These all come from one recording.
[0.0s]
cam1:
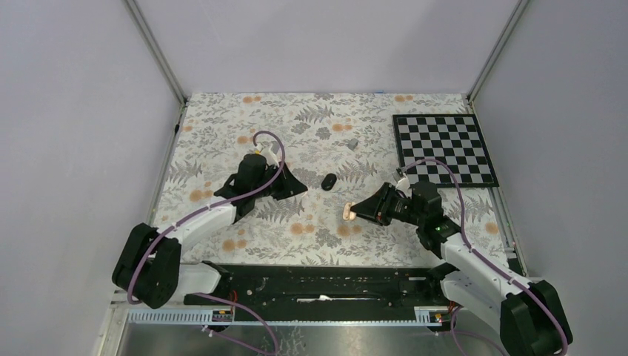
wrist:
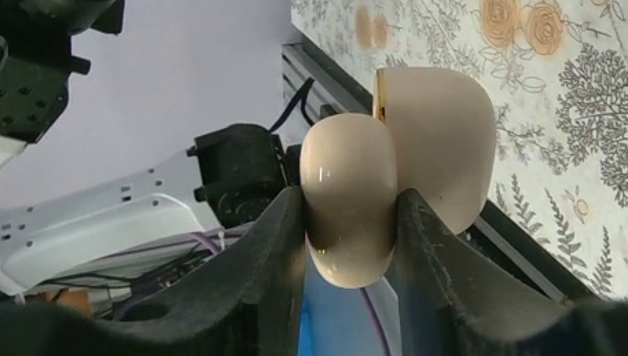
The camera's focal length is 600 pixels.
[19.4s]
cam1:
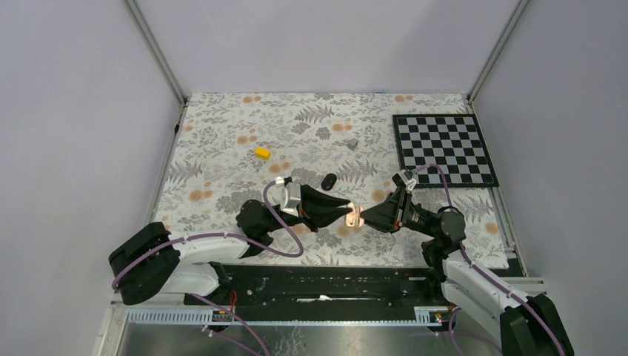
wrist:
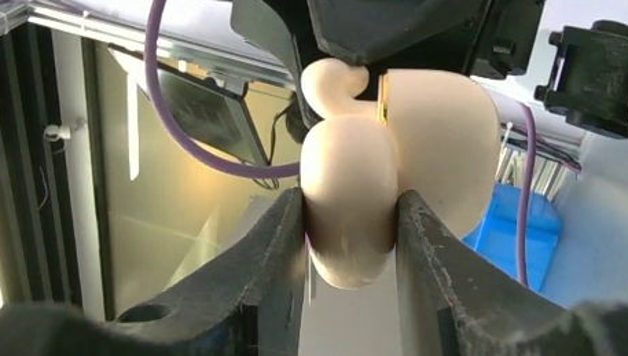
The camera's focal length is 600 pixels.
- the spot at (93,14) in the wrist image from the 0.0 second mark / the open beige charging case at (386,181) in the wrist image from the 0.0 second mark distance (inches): 10.6
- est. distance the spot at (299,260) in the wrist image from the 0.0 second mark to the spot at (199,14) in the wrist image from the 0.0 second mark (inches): 28.1
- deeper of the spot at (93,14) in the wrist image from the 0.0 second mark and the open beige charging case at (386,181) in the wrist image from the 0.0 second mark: spot at (93,14) in the wrist image from the 0.0 second mark
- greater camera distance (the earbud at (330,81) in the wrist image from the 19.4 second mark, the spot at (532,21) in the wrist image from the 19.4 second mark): spot at (532,21) in the wrist image from the 19.4 second mark
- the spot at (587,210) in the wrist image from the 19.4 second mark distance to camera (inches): 29.6
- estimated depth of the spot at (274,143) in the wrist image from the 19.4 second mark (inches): 40.7
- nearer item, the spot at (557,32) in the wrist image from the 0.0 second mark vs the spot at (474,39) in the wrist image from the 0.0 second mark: spot at (557,32) in the wrist image from the 0.0 second mark
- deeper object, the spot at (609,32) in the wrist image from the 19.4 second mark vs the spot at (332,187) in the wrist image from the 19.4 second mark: spot at (609,32) in the wrist image from the 19.4 second mark
